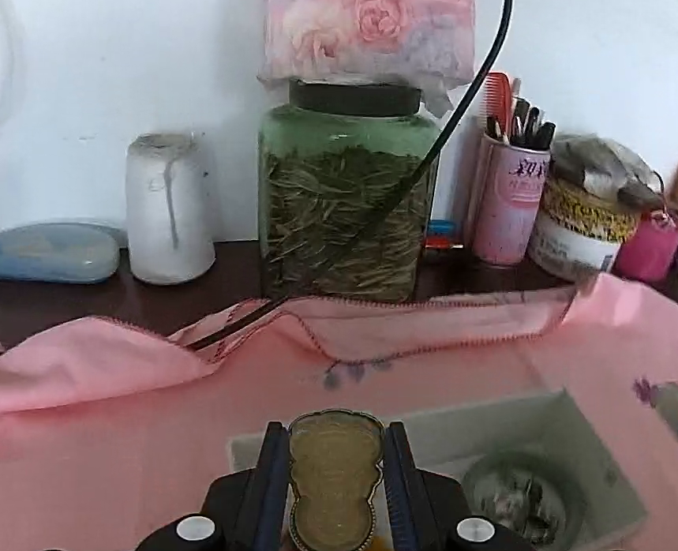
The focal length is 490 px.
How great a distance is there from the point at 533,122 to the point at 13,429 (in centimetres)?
46.8

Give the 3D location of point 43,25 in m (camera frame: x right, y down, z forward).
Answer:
(-0.244, -0.215, 0.312)

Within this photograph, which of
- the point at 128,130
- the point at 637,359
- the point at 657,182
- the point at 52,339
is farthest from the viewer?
the point at 657,182

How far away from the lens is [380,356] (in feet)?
1.062

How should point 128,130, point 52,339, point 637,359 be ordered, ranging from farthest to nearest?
1. point 128,130
2. point 637,359
3. point 52,339

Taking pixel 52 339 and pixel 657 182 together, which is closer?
pixel 52 339

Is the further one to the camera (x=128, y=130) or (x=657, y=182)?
(x=657, y=182)

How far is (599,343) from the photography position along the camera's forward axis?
1.151 feet

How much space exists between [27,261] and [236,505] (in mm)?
395

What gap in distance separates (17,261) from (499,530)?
0.445 meters

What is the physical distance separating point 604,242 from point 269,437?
1.320 feet

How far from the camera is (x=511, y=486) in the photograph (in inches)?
9.20

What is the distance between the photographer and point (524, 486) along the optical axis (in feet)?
0.766

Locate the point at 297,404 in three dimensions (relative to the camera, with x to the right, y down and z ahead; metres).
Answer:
(-0.025, 0.078, 0.286)

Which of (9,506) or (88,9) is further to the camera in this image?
(88,9)

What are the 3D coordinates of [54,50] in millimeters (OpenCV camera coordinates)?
(-238, -195, 327)

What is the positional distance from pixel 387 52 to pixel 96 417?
0.908 feet

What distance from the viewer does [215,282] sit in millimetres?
399

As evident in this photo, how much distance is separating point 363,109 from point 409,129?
0.114 ft

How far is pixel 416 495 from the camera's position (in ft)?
0.284

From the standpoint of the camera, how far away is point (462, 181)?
1.523 feet

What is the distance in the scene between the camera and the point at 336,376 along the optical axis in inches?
12.17

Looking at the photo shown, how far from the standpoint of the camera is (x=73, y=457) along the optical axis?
23.1 centimetres
